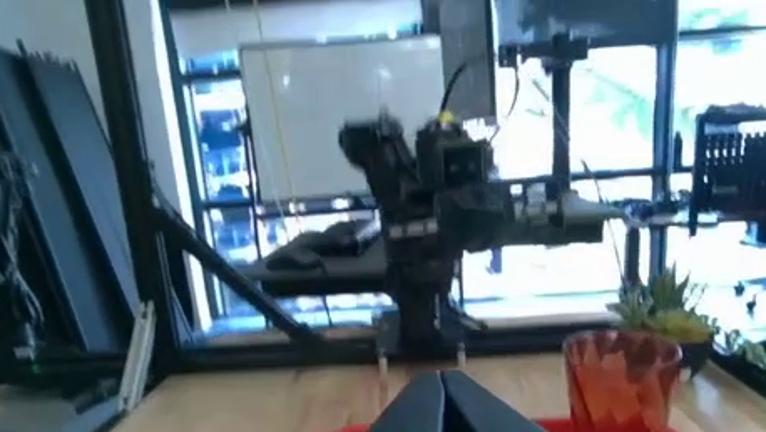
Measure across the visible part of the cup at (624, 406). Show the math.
Actual size ≈ 8.0 cm
Edge pixels: (569, 395), (667, 415)
Apparent size = sqrt((667 - 569)^2 + (415 - 395)^2) = 100 px
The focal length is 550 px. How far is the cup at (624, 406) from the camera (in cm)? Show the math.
Distance from the camera = focal length * actual size / apparent size = 550 * 8.0 / 100 = 44.0 cm
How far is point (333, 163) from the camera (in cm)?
297.0
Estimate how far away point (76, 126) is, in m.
2.177
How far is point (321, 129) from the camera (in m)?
2.937
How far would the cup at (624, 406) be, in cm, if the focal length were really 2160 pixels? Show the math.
Distance from the camera = focal length * actual size / apparent size = 2160 * 8.0 / 100 = 172.8 cm
